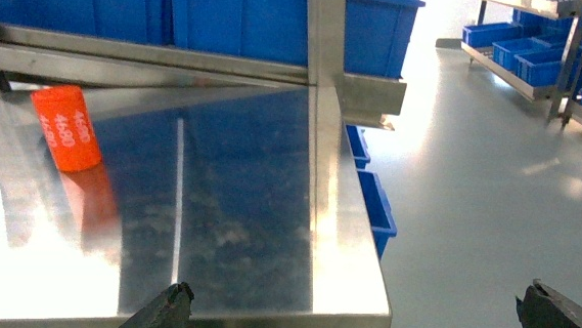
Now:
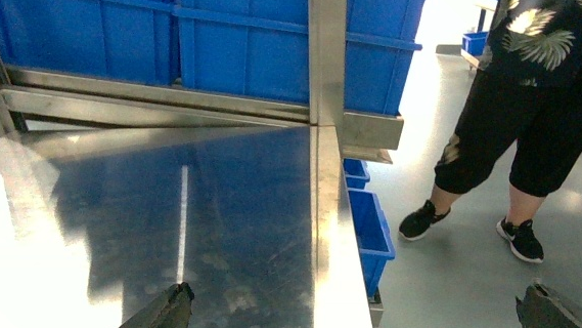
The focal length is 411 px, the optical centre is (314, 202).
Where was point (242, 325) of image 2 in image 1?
[232, 257]
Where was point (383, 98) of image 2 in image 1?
[384, 60]
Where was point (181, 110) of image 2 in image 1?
[173, 70]
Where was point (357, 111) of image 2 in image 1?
[358, 73]
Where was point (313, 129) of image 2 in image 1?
[312, 89]
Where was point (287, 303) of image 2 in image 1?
[283, 237]
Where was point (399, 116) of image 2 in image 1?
[401, 79]
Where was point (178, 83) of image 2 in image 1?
[170, 43]
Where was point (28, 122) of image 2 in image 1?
[11, 82]
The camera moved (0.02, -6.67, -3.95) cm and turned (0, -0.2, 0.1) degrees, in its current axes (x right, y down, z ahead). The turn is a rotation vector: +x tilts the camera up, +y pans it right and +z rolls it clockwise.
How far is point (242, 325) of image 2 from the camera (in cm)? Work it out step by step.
In image 1: (232, 257)
Lens distortion: small
Without the rotation = (232, 257) rotated by (0, 0.2, -0.1) degrees = (234, 257)
Shift in y = 257 - 325 = -68 px
Pixels from centre = 257 - 202 = 55 px
Depth = (focal length * move down - pixels from centre * move ahead) / shift = (411 * (-6.67) - 55 * (-3.95)) / (-68) = (-2741.37 - (-217.25)) / (-68) = -2524.12 / (-68) = 37.1 cm
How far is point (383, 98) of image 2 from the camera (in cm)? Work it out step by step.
In image 1: (384, 60)
Lens distortion: small
Without the rotation = (384, 60) rotated by (0, 0.2, -0.1) degrees = (385, 60)
Shift in y = 60 - 98 = -38 px
Pixels from centre = 60 - 202 = -142 px
Depth = (focal length * move down - pixels from centre * move ahead) / shift = (411 * (-6.67) - (-142) * (-3.95)) / (-38) = (-2741.37 - 560.9) / (-38) = -3302.27 / (-38) = 86.9 cm
